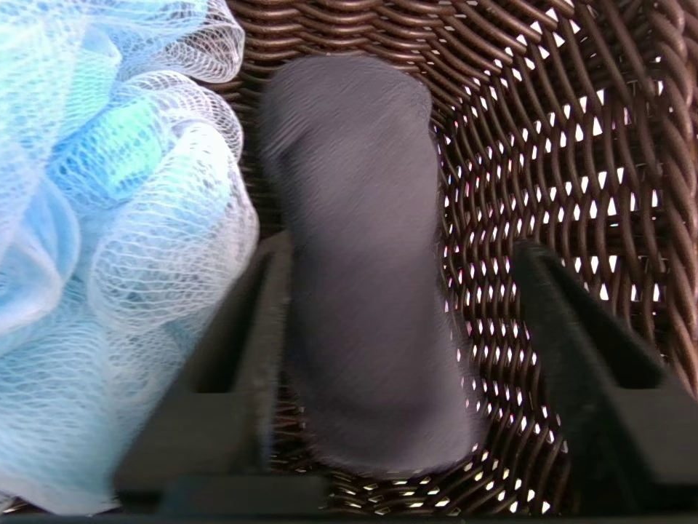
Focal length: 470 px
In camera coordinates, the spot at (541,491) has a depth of 14.1cm.
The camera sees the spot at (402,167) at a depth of 14.1cm.
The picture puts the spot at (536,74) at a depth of 14.9cm.
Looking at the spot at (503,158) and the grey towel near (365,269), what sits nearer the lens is the grey towel near (365,269).
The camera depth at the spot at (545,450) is 14.3cm.
